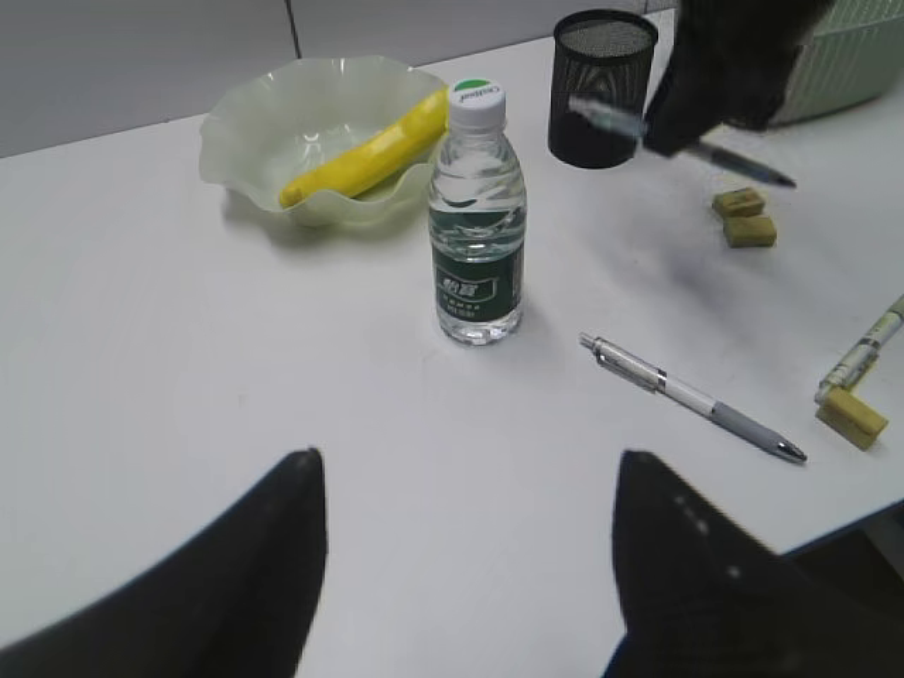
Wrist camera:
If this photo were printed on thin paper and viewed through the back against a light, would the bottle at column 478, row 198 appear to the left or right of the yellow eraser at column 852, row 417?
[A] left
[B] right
B
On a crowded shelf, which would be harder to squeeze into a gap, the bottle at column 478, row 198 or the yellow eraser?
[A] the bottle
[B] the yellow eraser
A
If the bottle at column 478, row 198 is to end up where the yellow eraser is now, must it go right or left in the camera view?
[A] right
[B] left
A
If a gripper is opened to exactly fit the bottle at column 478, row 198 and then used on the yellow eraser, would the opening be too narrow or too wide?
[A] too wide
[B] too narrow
A
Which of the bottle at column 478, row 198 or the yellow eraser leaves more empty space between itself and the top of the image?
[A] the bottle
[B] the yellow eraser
B
